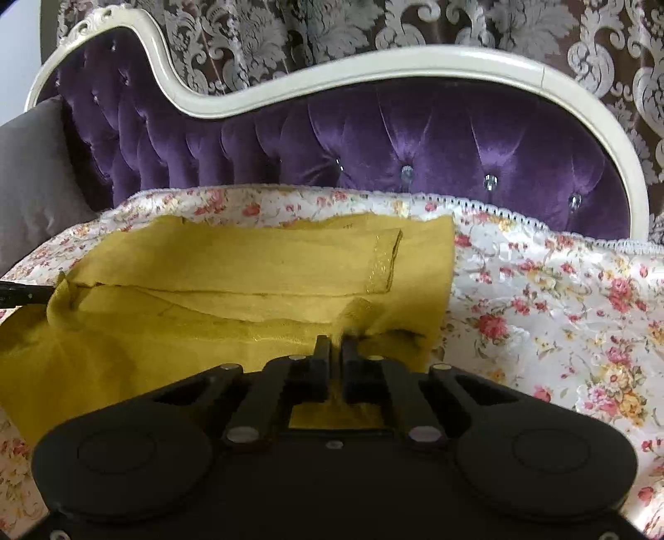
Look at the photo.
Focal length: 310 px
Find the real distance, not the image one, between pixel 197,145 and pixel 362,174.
328mm

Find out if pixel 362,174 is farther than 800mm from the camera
No

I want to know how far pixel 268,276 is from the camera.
234mm

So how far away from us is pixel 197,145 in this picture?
483mm

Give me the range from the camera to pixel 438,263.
213mm

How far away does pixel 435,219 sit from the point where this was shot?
264mm

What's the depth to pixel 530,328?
178mm

